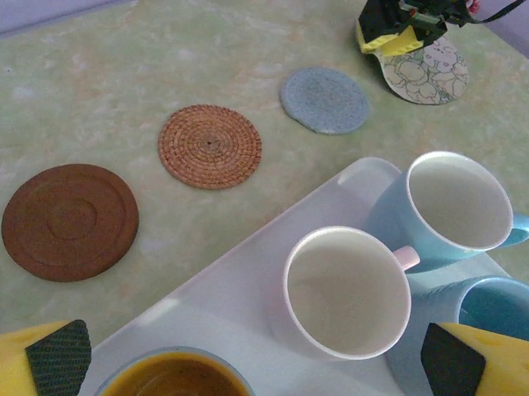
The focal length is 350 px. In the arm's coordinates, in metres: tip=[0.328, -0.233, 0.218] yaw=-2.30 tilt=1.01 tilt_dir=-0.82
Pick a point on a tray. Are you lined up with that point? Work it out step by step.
Tray: pixel (232, 293)
Going straight down, the gripper lands at: (216, 367)
Error right in the picture ≈ 0.010 m
Error up in the picture ≈ 0.059 m
Picture right, in the arm's axes = (cos(yaw), sin(yaw)) = (cos(-2.30), sin(-2.30)) = (-0.666, -0.746)
Picture up, in the arm's axes = (-sin(yaw), cos(yaw)) = (0.746, -0.666)
Move = error right × picture right + error up × picture up = 0.010 × (-0.666, -0.746) + 0.059 × (0.746, -0.666) = (0.037, -0.047) m
Goal = tip + move = (0.328, -0.233) + (0.037, -0.047) = (0.365, -0.280) m
Distance to move = √(0.037² + (-0.047)²) = 0.060 m
Lined up (within 0.02 m)? 0.060 ≥ 0.02, so no
